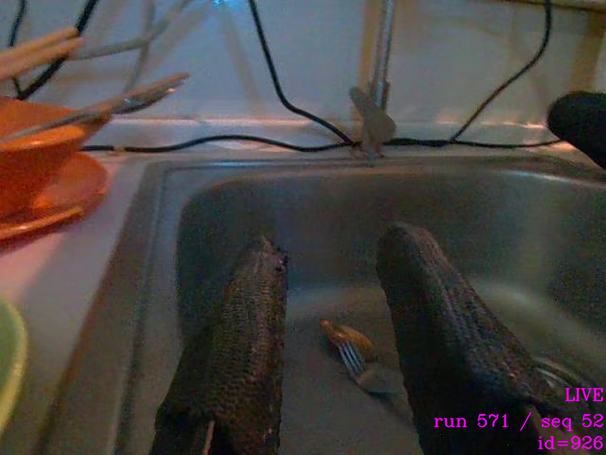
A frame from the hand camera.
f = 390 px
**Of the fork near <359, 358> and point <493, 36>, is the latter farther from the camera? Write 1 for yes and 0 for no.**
1

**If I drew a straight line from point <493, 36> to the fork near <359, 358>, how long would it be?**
roughly 45.0 centimeters

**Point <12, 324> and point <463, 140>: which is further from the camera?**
point <463, 140>

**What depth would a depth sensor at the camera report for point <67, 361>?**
roughly 13.7 centimeters

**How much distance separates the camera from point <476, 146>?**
roughly 55.1 centimeters

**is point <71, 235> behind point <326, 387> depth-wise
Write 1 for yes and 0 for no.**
0

